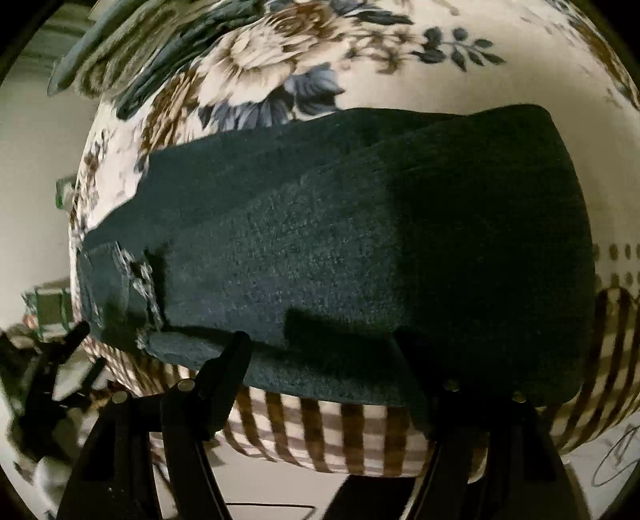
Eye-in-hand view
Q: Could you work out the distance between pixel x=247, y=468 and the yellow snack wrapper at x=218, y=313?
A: not in this picture
Q: distance camera pixel x=265, y=475
A: ~29.7 inches
Q: Depth reading at pixel x=281, y=448?
A: ~6.0 inches
Q: Estimate the camera's range to the dark jeans at x=360, y=240.
A: ~4.6 inches
